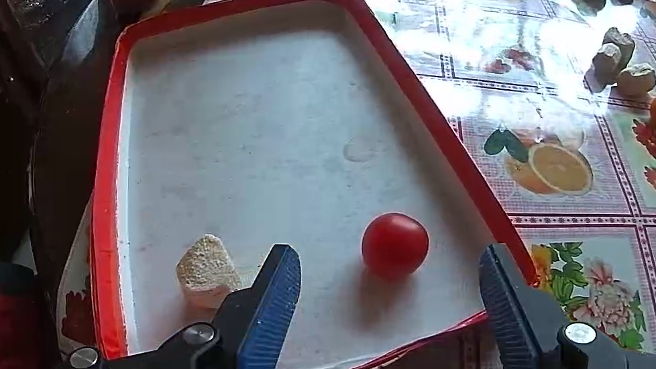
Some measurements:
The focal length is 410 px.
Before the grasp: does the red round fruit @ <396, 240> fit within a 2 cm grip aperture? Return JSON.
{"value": false}
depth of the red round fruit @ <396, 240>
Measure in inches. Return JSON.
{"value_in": 7.4}
